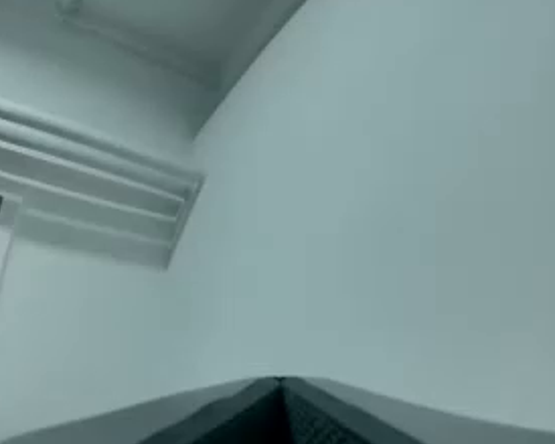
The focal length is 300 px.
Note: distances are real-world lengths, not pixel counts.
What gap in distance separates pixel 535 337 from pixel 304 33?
130.2 cm

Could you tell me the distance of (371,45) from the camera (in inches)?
31.30

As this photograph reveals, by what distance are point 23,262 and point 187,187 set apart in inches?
38.18

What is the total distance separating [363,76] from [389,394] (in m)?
0.78

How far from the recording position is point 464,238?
465 mm

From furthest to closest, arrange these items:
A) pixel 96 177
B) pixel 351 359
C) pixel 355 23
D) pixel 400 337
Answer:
pixel 96 177, pixel 355 23, pixel 351 359, pixel 400 337

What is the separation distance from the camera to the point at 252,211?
110.5 cm

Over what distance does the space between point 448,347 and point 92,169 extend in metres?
1.73

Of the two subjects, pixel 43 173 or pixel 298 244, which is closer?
pixel 298 244

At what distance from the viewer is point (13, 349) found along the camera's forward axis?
1.14m

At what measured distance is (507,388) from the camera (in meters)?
0.34

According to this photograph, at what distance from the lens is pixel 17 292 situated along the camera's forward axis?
1235mm

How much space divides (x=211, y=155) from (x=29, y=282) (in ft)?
3.89

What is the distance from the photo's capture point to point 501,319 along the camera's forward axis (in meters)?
0.38

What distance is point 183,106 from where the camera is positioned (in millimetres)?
2098

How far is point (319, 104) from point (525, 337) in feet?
2.72

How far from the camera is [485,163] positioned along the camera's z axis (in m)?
0.47

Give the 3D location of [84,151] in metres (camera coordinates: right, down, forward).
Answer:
(-0.936, -0.348, 1.323)

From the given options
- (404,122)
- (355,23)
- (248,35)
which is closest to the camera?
(404,122)

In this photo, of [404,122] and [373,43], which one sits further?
[373,43]

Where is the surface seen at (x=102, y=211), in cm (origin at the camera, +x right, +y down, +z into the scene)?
(-102.8, -6.3, 165.3)

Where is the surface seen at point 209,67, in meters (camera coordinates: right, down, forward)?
(-0.553, -1.264, 2.328)
